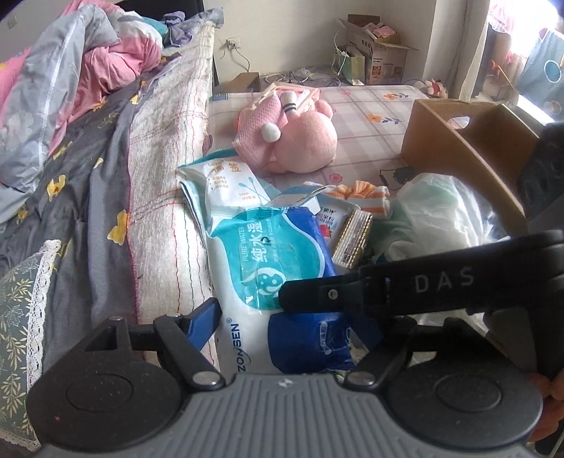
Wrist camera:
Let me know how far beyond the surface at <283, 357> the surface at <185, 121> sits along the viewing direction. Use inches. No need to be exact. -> 11 inches.
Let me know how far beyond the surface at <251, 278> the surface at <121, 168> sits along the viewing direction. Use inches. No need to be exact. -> 10 inches.
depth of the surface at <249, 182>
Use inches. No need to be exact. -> 13 inches.
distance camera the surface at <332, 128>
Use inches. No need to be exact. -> 14 inches.
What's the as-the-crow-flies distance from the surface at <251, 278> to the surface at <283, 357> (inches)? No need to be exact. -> 2 inches.
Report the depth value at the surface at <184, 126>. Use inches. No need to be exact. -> 16 inches.
